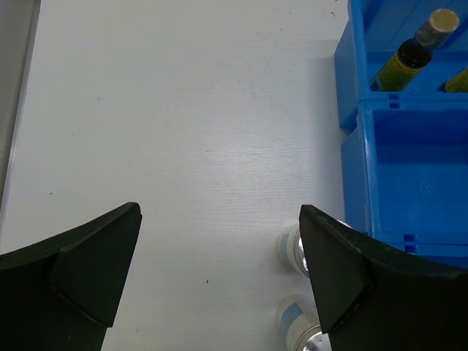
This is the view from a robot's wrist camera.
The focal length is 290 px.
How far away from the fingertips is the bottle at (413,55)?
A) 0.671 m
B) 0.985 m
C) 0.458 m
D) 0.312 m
D

